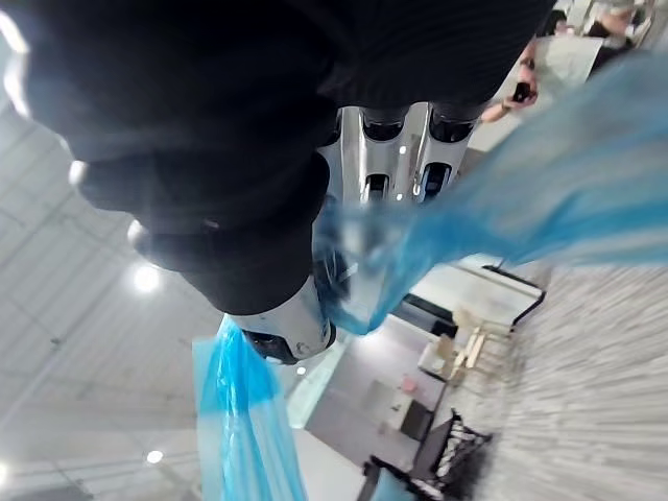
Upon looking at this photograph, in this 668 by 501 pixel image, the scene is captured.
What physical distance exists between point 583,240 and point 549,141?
0.042m

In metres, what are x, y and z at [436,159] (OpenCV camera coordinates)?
(0.043, -0.040, 0.122)

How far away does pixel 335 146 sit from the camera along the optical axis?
117 millimetres

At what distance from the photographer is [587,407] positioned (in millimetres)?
1400

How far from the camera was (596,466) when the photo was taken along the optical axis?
1165mm

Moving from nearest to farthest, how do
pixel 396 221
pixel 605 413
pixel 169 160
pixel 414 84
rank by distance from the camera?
pixel 169 160
pixel 414 84
pixel 396 221
pixel 605 413

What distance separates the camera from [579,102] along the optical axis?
124 mm

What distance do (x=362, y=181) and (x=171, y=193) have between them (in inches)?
4.14

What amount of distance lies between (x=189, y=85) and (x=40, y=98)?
0.069ft

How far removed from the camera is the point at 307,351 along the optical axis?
0.409 feet

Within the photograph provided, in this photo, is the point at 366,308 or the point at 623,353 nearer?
the point at 366,308

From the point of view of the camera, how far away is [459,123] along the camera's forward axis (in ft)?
0.352

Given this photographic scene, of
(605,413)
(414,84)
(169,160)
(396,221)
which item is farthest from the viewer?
(605,413)

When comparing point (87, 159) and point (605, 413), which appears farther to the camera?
point (605, 413)

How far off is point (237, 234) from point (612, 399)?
5.951 feet

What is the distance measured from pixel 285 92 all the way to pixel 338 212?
6.4 centimetres

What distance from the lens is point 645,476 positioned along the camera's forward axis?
951 mm

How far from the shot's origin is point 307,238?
0.078 m

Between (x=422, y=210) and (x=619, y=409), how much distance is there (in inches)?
66.23

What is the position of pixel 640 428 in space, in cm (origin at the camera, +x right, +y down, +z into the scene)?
(110.6, 58.5, 107.4)

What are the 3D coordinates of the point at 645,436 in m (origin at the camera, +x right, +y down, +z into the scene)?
(1.088, 0.595, 1.035)

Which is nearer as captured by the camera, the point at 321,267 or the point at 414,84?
the point at 414,84

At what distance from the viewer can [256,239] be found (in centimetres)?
6.7
